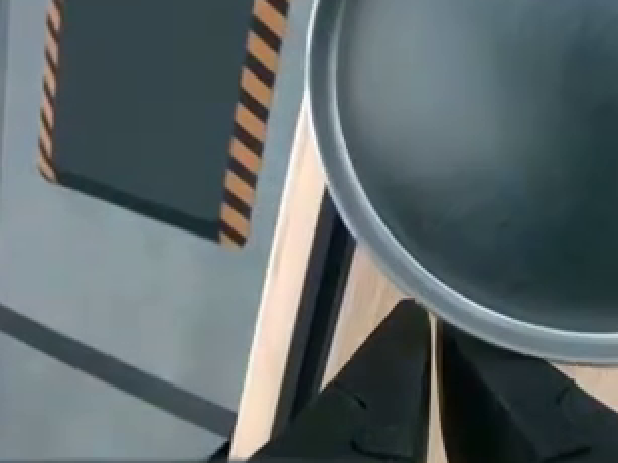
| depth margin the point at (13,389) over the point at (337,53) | 151cm |
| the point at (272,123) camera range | 111cm |
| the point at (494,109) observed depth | 9cm |
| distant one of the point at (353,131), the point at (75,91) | The point at (75,91) |
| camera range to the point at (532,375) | 7cm |
